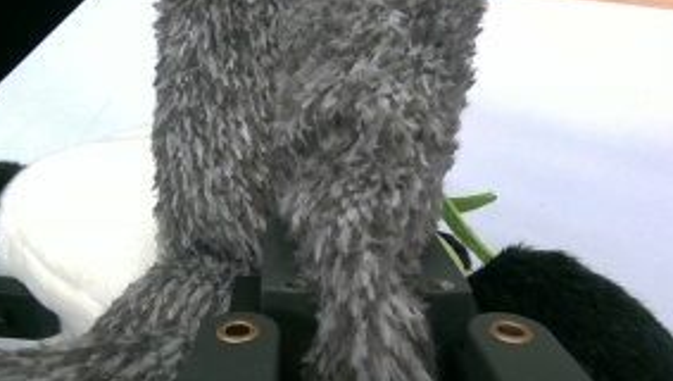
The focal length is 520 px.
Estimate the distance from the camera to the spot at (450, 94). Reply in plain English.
It's 3.6 in away.
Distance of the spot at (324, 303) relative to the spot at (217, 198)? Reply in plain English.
Estimated: 1.4 in.
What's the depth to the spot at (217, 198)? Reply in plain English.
The depth is 4.0 in.
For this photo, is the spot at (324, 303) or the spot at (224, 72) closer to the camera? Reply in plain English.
Closer: the spot at (324, 303)
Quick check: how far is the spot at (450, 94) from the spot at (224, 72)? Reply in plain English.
It comes to 1.8 in.
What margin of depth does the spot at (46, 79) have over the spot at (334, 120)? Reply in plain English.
It's 14.2 in farther away.
